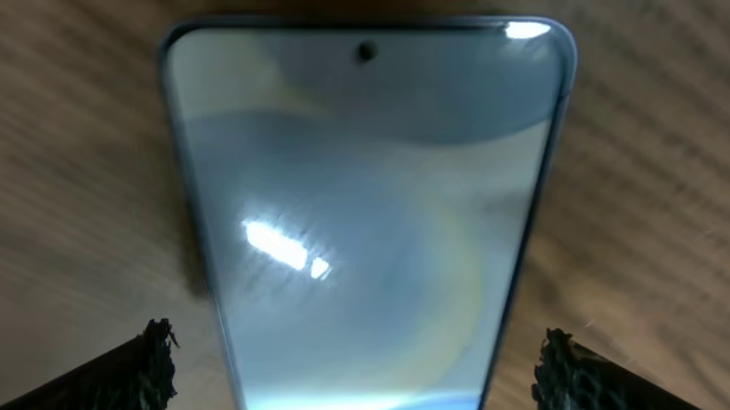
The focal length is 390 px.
by how far is the phone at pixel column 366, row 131 above or below the gripper axis in the wrist cam image
I need it in m. Round it. -> up 0.05
Advance the TCP 0.02 m along its approach direction: would it remain short of the phone? (yes/no) -> no
